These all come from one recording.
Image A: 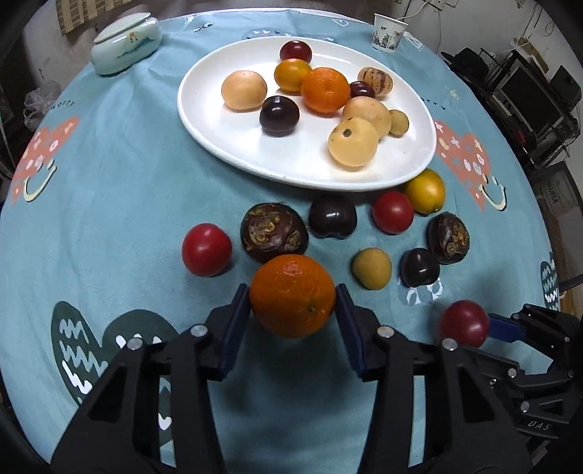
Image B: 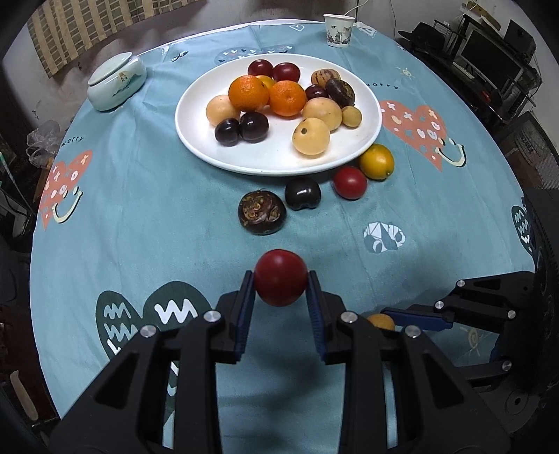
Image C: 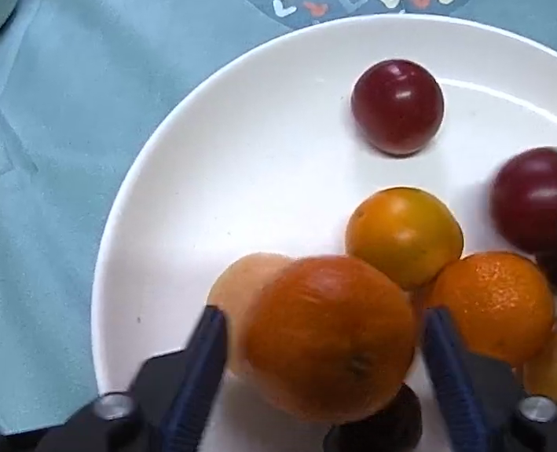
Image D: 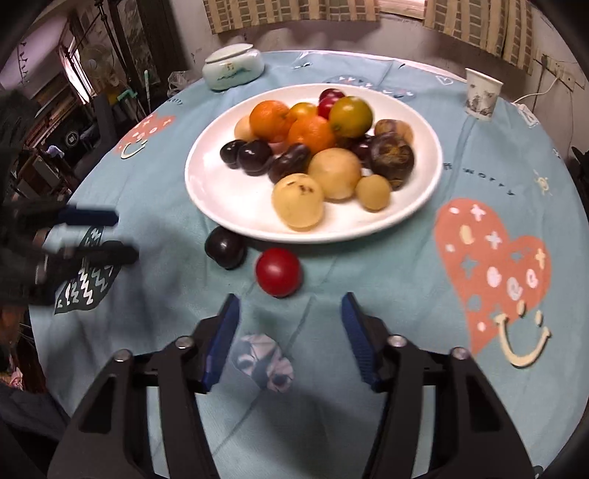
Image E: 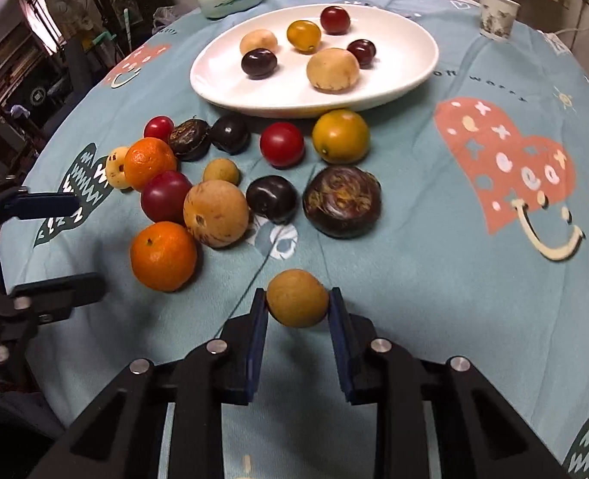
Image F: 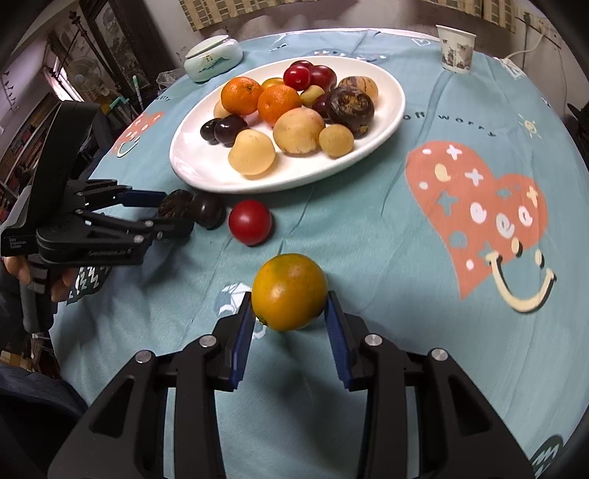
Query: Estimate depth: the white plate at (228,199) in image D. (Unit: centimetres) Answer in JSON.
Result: {"estimate_cm": 19.8}
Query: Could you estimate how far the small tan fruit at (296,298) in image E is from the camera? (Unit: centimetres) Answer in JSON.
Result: {"estimate_cm": 10.8}
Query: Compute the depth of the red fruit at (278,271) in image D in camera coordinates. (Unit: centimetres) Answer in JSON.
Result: {"estimate_cm": 14.0}
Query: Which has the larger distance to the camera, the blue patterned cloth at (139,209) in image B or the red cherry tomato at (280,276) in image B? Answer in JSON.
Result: {"estimate": "blue patterned cloth"}
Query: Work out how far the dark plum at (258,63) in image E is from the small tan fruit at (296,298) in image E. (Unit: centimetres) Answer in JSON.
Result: {"estimate_cm": 21.9}
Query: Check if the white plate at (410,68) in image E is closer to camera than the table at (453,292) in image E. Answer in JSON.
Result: {"estimate": false}
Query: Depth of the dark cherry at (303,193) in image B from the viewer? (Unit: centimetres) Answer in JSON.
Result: {"estimate_cm": 18.6}
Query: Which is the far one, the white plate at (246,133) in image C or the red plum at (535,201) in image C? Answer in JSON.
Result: {"estimate": "white plate"}
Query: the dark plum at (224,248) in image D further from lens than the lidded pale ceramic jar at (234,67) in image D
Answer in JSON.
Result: {"estimate": false}
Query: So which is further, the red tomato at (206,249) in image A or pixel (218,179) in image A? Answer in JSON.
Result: {"estimate": "pixel (218,179) in image A"}
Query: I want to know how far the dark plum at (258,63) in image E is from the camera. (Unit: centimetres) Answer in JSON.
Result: {"estimate_cm": 21.0}
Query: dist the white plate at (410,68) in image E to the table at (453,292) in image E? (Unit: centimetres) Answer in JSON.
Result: {"estimate_cm": 20.2}
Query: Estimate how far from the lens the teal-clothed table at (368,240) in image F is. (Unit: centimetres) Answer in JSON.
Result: {"estimate_cm": 14.5}
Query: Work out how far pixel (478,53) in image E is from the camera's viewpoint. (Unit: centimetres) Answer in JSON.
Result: {"estimate_cm": 21.4}
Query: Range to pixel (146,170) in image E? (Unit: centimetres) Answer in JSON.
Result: {"estimate_cm": 16.9}
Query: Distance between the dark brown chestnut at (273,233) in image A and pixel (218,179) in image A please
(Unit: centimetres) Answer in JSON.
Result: {"estimate_cm": 6.5}
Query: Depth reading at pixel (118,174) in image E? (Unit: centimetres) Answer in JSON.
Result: {"estimate_cm": 19.0}
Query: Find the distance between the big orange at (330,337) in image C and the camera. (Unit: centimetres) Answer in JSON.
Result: {"estimate_cm": 10.0}
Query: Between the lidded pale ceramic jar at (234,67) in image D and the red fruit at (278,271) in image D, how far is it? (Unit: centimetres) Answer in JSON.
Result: {"estimate_cm": 42.2}
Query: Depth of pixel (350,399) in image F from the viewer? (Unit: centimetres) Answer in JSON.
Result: {"estimate_cm": 10.5}
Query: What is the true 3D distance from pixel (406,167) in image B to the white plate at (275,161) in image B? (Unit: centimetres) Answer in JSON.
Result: {"estimate_cm": 16.0}
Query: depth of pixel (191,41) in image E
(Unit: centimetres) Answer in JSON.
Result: {"estimate_cm": 32.4}
